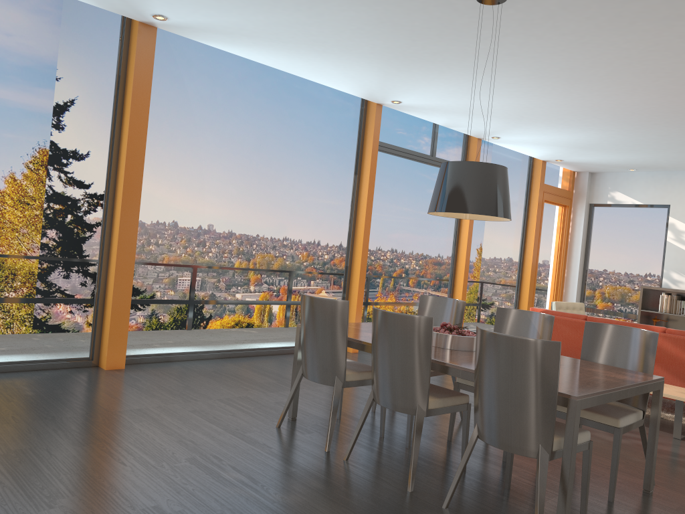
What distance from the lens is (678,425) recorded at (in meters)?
4.90

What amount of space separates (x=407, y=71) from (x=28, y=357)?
4416 mm

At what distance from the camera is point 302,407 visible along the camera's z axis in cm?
476

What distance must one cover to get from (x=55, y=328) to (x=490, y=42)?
4490mm

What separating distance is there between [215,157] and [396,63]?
2.07m

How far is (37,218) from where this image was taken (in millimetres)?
5046

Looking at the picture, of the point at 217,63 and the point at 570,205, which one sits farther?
the point at 570,205

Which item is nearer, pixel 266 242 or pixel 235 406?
pixel 235 406

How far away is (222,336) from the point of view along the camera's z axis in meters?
6.38

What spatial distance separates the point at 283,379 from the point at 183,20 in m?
3.38

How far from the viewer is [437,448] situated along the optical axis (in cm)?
408

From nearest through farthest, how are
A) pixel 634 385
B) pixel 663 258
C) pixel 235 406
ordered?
pixel 634 385 → pixel 235 406 → pixel 663 258

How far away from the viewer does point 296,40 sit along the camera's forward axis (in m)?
5.41

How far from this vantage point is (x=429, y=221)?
28.3 ft

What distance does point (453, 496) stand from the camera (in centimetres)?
328

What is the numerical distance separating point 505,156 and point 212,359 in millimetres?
6077

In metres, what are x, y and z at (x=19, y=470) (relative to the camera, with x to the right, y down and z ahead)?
(-1.66, 1.13, 3.06)

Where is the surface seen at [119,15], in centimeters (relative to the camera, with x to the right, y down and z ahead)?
(-203, -215, 539)

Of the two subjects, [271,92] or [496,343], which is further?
[271,92]

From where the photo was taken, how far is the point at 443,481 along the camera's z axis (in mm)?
3481

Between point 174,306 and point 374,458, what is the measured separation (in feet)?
9.86

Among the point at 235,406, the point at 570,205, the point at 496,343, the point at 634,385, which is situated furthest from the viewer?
the point at 570,205

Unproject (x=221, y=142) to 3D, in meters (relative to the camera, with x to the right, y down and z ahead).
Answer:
(-1.26, -1.14, 6.20)
